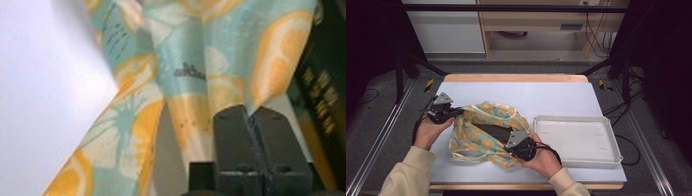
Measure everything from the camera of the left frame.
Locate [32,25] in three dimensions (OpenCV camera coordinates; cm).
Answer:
(-6.4, -3.3, 19.6)

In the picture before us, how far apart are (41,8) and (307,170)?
16.2 centimetres

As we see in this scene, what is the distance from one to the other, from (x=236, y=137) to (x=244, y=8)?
0.045 meters

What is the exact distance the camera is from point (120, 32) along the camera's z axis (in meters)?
0.181

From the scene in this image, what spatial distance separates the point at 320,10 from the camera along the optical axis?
0.496 feet

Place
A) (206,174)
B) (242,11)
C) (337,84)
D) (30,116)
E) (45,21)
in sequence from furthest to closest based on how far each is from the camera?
1. (45,21)
2. (30,116)
3. (337,84)
4. (242,11)
5. (206,174)

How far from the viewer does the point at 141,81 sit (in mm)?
170

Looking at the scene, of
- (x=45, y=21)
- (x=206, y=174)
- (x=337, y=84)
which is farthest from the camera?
(x=45, y=21)

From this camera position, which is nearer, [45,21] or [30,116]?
[30,116]

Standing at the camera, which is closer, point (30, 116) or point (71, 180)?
point (71, 180)

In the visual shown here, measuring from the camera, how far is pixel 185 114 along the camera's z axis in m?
0.129

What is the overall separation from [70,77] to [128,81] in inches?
1.07

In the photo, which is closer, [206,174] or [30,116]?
[206,174]

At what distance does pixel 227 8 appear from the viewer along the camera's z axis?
120 mm

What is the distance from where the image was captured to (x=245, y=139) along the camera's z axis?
0.290 ft

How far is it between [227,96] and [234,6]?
28 mm

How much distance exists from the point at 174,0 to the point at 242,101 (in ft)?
0.220

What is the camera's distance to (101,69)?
185 millimetres

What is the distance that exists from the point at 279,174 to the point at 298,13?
0.055 meters

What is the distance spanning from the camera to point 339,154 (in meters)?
0.149

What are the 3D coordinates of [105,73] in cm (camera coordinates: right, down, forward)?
(-2.9, -1.1, 18.4)

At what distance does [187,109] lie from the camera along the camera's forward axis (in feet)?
0.423

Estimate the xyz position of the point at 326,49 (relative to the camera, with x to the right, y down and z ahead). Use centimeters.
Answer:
(5.8, -1.9, 15.0)
